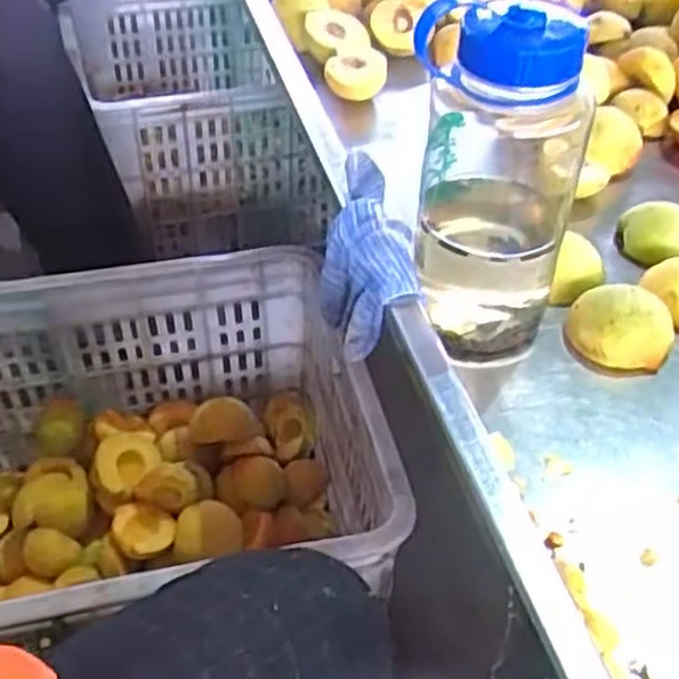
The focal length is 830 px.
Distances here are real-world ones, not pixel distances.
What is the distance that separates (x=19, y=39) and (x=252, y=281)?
365 mm

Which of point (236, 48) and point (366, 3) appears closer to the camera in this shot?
point (366, 3)

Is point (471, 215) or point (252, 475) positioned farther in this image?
point (252, 475)

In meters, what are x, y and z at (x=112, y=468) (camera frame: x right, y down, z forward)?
(-0.222, 0.126, 0.812)

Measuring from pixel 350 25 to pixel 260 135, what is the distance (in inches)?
13.02

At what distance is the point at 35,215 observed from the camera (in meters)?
1.101

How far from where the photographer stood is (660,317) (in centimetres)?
52.8

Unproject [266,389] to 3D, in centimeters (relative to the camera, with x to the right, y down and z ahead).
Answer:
(-8.3, 5.8, 95.1)

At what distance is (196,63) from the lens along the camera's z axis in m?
1.365

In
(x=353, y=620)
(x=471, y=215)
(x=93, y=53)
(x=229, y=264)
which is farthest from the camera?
(x=93, y=53)

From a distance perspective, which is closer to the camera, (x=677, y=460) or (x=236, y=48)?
(x=677, y=460)

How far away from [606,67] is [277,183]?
20.81 inches

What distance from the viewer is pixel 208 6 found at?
4.221 ft

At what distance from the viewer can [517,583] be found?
38.4cm

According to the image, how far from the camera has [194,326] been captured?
2.800 feet

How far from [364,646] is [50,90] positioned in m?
0.762

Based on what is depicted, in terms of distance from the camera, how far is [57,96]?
0.961 m

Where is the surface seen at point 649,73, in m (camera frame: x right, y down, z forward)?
(0.262, -0.225, 0.708)

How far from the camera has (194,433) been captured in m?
0.839

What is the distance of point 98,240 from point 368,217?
69.5 centimetres

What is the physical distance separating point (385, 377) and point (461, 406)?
0.583 metres

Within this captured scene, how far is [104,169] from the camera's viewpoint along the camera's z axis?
1056 mm

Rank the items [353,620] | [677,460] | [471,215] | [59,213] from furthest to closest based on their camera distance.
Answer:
[59,213] > [471,215] > [677,460] > [353,620]
